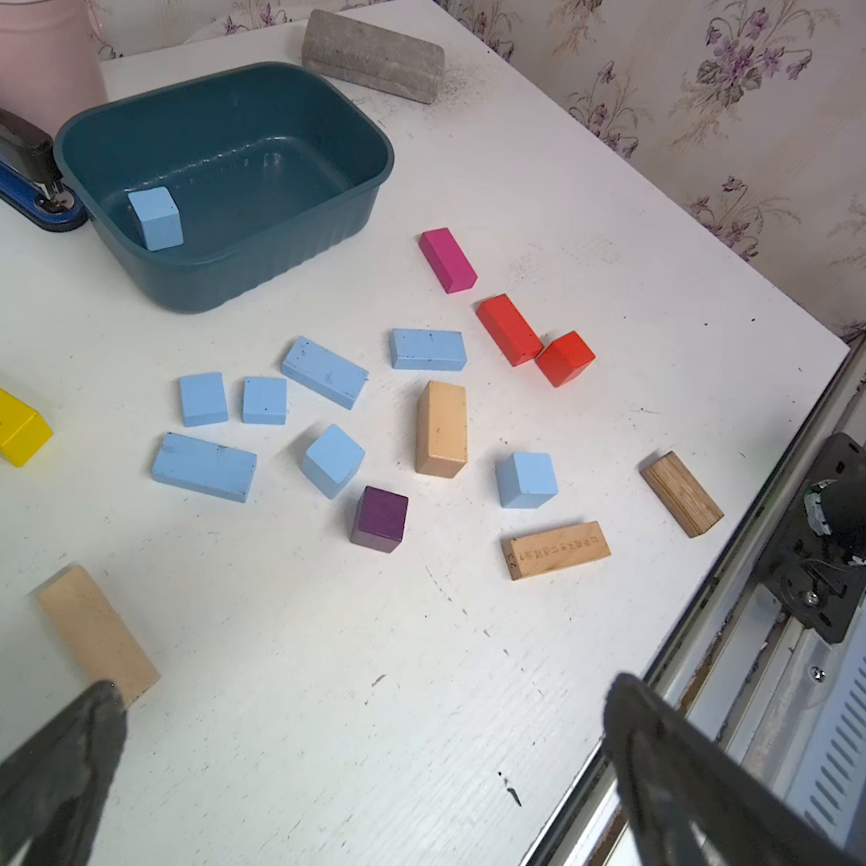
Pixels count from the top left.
(1) Does nudging the tan bar at [99, 644] toward the left edge of the picture mean closing in on the purple cube at [380, 518] sideways?
Solution: no
(2) If you push the tan bar at [99, 644] toward the centre of the photo, on which side of it are you, right or left?
Solution: left
